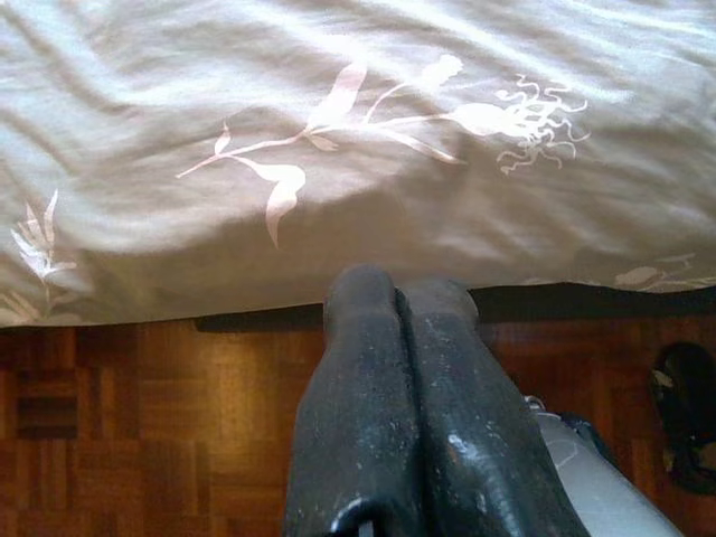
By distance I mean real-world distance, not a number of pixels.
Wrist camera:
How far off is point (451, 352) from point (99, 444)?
About 96.8 cm.

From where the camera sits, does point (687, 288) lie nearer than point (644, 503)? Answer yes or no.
No.

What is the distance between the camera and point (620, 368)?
I'd estimate 65.4 cm.

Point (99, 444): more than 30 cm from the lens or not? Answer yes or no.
Yes.

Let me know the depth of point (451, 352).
I'd estimate 6.4 cm.

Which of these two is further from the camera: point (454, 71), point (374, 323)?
Point (454, 71) is the more distant one.

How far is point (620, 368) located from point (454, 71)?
About 56.7 cm.

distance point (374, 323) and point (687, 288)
I get 36.3 cm.

